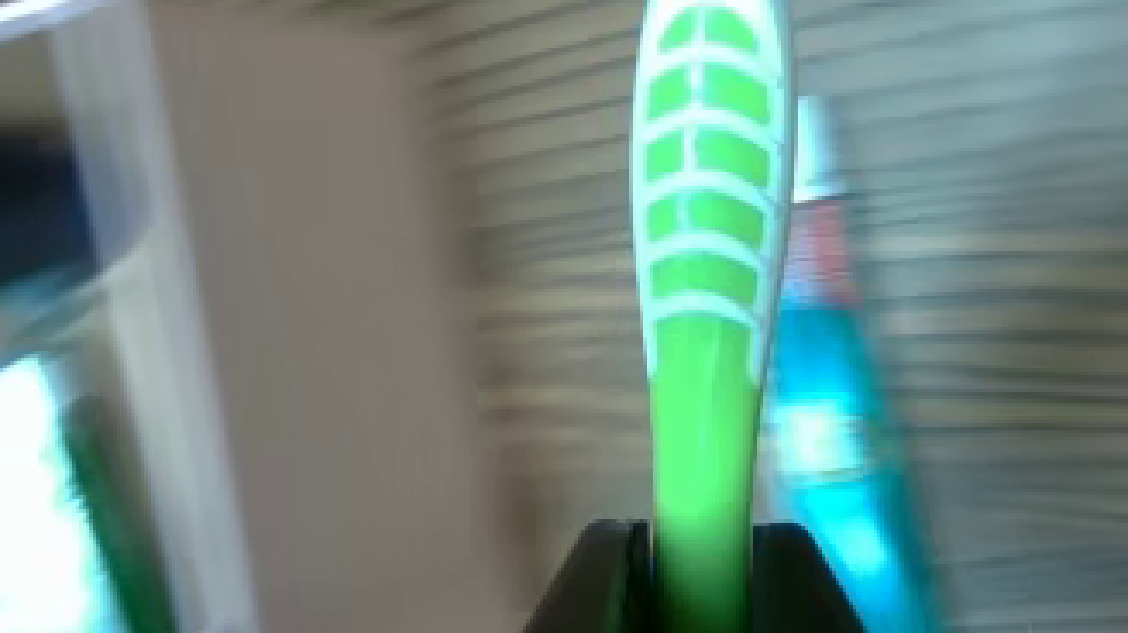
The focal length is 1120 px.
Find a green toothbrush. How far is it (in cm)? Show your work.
Location: (710, 139)
Opposite edges: (634, 185), (789, 185)
Size in pixels = 789 - 634 = 155 px
Physical size: about 1.2 cm
Distance = focal length * physical size / size in pixels = 1120 * 1.2 / 155 = 8.7 cm
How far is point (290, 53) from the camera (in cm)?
23.2
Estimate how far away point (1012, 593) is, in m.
0.250
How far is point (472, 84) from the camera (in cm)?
28.4
